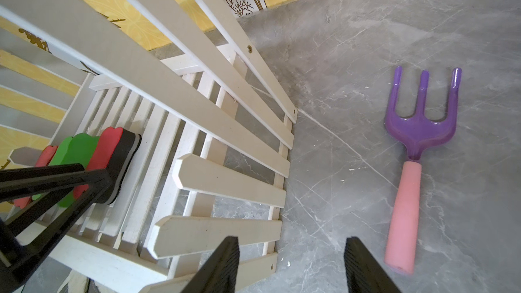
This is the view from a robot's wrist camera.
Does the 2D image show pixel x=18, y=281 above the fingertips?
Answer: no
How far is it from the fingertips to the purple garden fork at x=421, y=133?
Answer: approx. 0.212 m
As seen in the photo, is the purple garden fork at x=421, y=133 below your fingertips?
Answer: no
